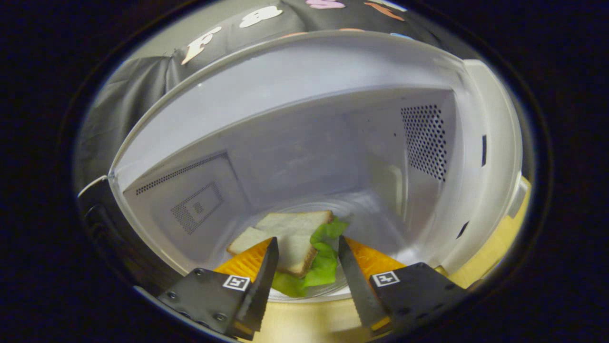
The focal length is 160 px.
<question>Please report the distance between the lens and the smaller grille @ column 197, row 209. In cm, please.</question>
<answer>20.0</answer>
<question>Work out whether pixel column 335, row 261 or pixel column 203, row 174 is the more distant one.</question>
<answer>pixel column 203, row 174</answer>
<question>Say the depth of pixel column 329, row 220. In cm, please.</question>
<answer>18.3</answer>
